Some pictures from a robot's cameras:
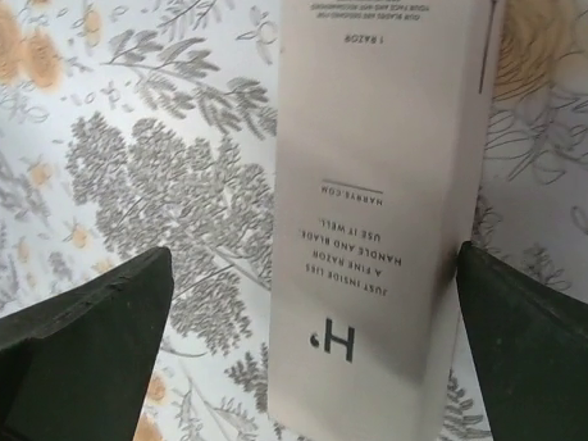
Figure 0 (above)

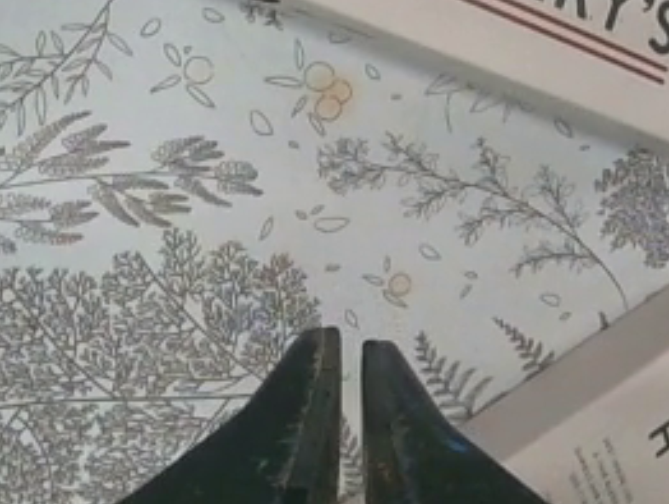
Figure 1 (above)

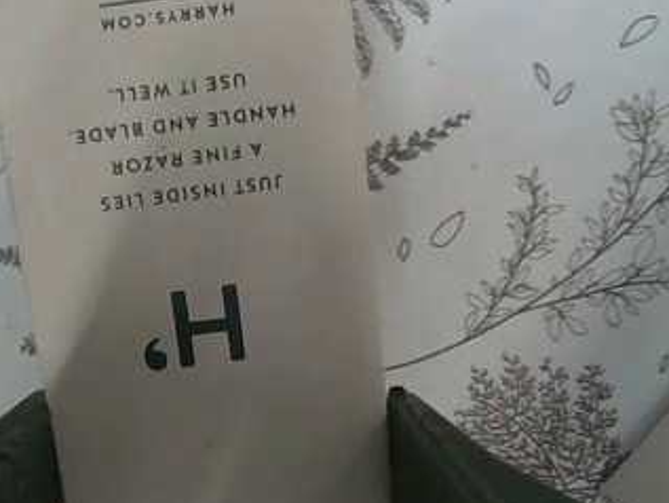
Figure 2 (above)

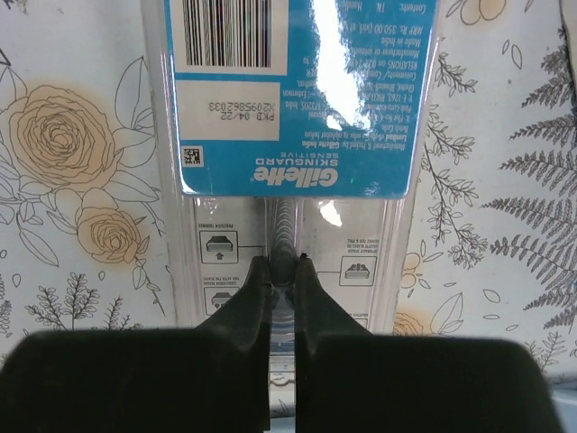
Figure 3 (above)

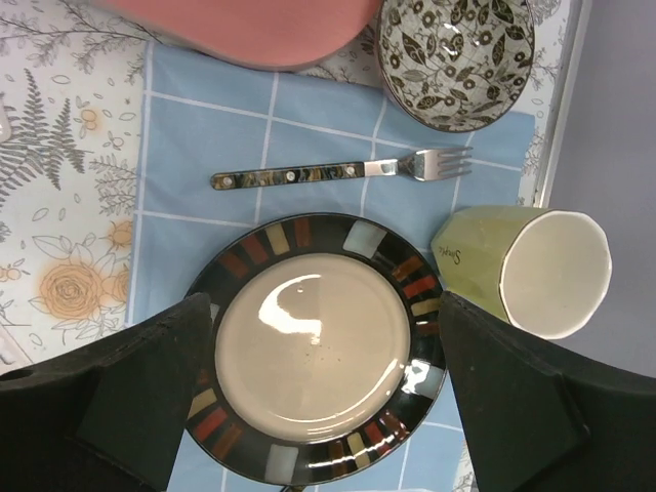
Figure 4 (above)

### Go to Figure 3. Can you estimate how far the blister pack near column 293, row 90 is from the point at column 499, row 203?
about 10.7 centimetres

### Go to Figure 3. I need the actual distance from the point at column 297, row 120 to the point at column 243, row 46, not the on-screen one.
about 2.7 centimetres

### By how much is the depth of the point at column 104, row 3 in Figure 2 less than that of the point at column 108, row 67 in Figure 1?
15.7 centimetres

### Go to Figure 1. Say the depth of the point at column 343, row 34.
about 30.1 centimetres

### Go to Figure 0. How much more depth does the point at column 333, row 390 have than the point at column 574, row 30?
about 3.4 centimetres

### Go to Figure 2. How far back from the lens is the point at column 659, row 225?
about 17.4 centimetres

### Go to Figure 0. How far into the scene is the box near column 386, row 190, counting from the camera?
about 13.6 centimetres

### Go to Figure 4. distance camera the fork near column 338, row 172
about 30.8 centimetres

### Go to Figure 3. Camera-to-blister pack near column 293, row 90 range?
about 11.1 centimetres

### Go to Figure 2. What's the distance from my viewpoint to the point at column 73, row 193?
about 12.4 centimetres

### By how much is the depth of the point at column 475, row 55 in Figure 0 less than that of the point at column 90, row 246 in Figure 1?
16.8 centimetres

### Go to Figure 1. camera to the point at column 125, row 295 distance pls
about 29.4 centimetres

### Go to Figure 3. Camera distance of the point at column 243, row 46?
about 10.5 centimetres

